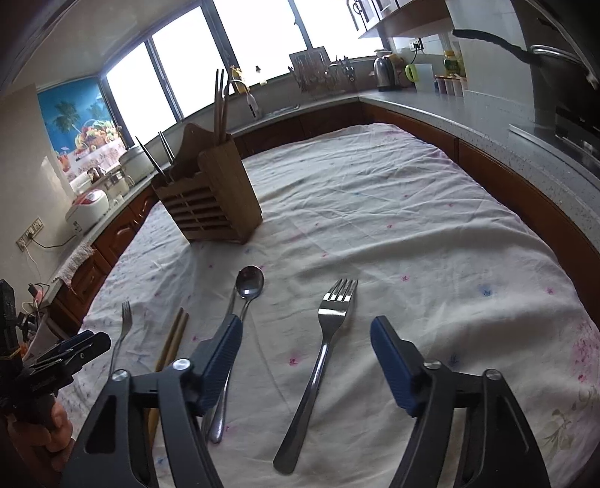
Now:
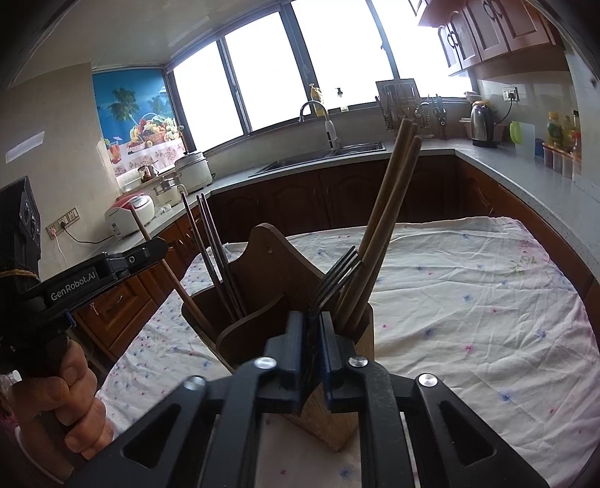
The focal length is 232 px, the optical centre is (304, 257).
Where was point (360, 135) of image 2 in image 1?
[280, 102]
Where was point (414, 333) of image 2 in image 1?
[291, 185]
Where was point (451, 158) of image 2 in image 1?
[357, 105]
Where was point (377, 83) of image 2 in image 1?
[290, 55]
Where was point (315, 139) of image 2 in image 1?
[240, 113]
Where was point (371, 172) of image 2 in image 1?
[288, 129]
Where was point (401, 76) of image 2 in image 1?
[314, 46]
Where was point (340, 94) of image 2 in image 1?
[259, 70]
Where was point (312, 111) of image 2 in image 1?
[235, 89]
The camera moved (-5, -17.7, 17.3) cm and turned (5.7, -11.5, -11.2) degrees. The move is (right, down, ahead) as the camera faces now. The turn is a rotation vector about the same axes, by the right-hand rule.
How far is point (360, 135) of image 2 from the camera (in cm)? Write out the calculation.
Match in image 1: (280, 102)
Lens distortion: too large to triangulate
Depth by eye ≈ 145.6 cm
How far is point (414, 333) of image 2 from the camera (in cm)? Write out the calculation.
Match in image 1: (291, 185)
Lens distortion: too large to triangulate
Depth by eye ≈ 24.5 cm
